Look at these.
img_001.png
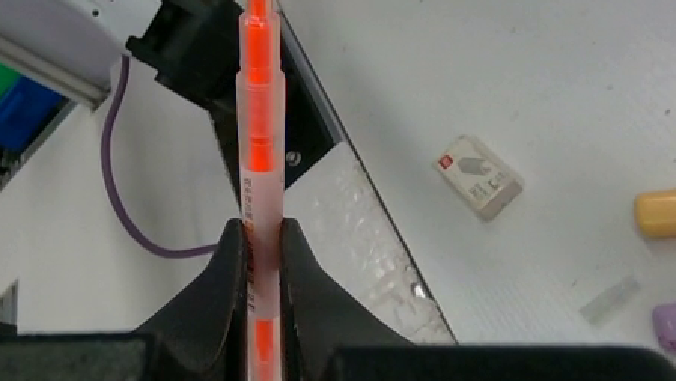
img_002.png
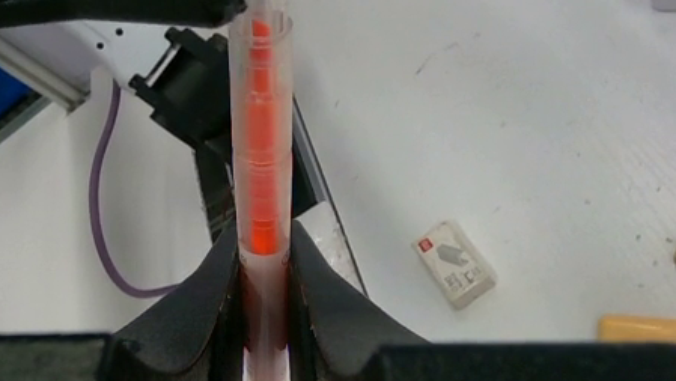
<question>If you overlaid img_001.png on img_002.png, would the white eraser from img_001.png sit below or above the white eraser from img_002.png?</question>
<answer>above</answer>
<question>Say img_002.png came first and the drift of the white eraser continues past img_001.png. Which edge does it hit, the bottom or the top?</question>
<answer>the top</answer>
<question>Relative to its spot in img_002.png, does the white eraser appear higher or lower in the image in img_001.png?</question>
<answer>higher</answer>
